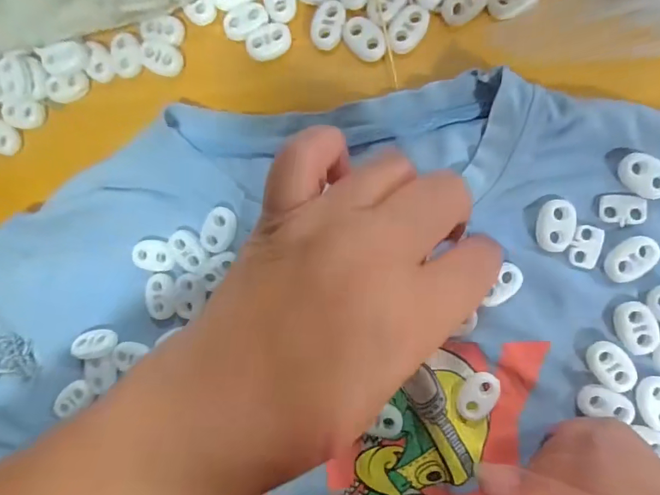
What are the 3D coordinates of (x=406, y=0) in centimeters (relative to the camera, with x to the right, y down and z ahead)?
(3.5, -11.3, 19.5)

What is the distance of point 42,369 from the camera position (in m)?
0.22

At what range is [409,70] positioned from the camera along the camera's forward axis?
198 millimetres

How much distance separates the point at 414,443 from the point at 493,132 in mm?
145

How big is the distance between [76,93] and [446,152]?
18.8 cm

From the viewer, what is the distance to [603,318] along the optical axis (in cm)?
17.8

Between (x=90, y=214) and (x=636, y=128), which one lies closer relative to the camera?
(x=636, y=128)

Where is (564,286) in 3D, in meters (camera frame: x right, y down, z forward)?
(0.102, 0.017, 0.180)

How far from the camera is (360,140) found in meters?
0.19

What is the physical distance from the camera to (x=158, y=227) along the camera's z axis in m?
0.22

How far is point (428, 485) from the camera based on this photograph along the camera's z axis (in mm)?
191

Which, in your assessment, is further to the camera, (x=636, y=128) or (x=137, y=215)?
(x=137, y=215)

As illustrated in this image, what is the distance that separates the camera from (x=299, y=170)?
139 mm

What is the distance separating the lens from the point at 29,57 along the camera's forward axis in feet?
0.74

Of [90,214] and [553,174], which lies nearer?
[553,174]

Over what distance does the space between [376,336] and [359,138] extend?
10.7cm

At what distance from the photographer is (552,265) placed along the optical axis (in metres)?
0.18

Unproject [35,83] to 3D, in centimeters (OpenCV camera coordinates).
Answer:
(-14.9, -8.3, 22.2)

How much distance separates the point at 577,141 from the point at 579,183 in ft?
0.06

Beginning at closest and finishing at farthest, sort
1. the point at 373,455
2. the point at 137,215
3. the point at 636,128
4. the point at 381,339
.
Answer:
the point at 381,339, the point at 636,128, the point at 373,455, the point at 137,215

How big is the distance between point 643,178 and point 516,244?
0.06m

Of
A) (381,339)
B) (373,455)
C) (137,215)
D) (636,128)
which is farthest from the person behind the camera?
(137,215)

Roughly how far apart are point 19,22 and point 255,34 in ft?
0.35
